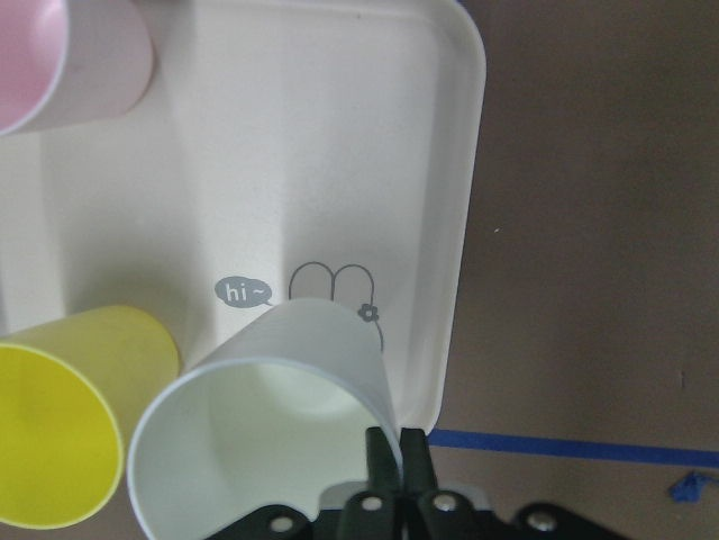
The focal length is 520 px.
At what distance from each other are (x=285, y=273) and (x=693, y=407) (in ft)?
0.727

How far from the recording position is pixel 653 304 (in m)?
0.257

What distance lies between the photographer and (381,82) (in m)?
0.234

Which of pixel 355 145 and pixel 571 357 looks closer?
pixel 355 145

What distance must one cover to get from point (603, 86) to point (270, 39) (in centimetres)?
15.0

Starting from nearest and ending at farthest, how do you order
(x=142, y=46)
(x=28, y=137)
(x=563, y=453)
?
(x=142, y=46), (x=28, y=137), (x=563, y=453)

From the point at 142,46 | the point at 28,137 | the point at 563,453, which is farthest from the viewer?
the point at 563,453

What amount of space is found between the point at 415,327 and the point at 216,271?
10.3 cm

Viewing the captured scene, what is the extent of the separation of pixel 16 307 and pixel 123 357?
9.8 cm

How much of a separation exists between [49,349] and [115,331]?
0.130 feet

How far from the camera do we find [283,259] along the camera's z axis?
257 mm

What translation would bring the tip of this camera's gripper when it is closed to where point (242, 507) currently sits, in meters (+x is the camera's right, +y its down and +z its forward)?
(-0.053, 0.021, 0.014)

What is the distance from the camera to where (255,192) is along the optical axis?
0.817 feet

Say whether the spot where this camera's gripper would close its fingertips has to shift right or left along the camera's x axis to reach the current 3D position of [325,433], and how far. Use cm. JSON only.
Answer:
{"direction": "left", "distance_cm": 2.7}

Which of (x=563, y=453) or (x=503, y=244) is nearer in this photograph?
(x=503, y=244)

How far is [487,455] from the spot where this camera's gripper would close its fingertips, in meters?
0.139

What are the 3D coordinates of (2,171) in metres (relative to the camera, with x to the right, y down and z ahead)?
(-0.173, -0.048, 0.250)

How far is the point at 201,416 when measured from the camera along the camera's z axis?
0.181m

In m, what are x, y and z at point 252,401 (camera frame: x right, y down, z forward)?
(-0.044, 0.051, 0.208)

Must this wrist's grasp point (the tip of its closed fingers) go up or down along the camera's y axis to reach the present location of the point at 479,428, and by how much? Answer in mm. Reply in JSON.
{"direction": "down", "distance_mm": 26}

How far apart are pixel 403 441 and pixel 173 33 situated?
0.200 metres

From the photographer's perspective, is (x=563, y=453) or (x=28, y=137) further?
(x=563, y=453)

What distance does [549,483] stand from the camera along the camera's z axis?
0.284 metres

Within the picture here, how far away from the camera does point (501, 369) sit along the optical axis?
0.882ft

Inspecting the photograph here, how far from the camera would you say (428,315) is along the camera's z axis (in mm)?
260

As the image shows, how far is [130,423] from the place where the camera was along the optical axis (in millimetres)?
199

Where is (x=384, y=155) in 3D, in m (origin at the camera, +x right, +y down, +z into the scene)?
(0.010, -0.054, 0.242)
